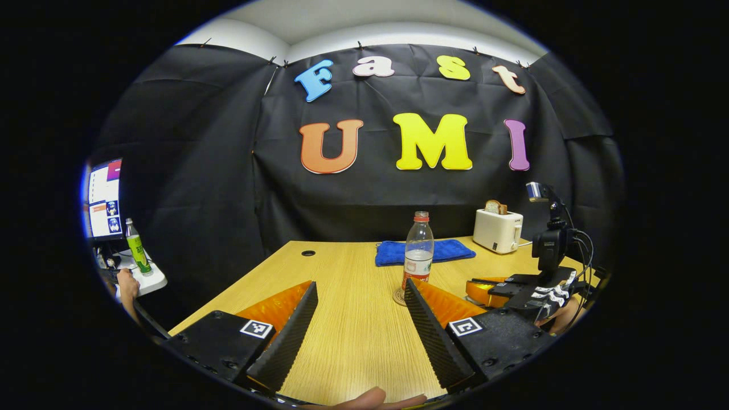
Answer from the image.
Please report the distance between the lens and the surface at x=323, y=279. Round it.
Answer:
That's 16in.
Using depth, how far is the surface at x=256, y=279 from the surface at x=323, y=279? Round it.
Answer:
My estimate is 7in.
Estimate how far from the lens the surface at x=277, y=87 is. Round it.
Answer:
It's 28in away.
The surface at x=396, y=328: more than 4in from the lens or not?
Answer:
yes
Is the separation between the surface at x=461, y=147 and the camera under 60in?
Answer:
yes
